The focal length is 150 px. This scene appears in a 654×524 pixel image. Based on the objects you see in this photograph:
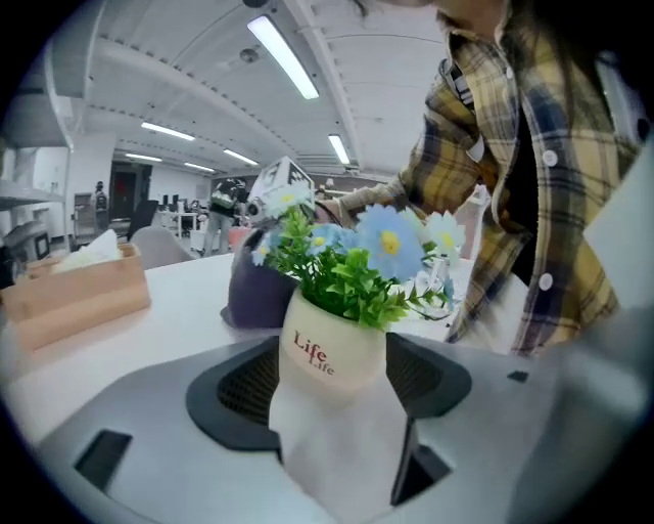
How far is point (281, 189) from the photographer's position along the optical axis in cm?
18.7

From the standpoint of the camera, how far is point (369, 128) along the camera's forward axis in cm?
232.7

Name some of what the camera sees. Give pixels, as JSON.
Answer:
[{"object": "flower pot", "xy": [337, 347]}]

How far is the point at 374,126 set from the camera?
223.2 cm

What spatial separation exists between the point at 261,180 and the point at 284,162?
5.4cm

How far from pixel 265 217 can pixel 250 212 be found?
0.091 ft

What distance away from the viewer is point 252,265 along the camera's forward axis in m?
0.155

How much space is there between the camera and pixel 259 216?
0.210 m

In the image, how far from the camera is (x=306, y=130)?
2.701m

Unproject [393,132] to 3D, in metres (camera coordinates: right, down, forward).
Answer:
(1.172, -2.420, 2.265)

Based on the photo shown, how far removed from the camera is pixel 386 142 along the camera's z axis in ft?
8.808

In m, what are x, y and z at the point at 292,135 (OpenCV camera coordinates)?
(-0.882, -2.942, 2.948)

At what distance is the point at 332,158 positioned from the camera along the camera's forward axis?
3.805 meters
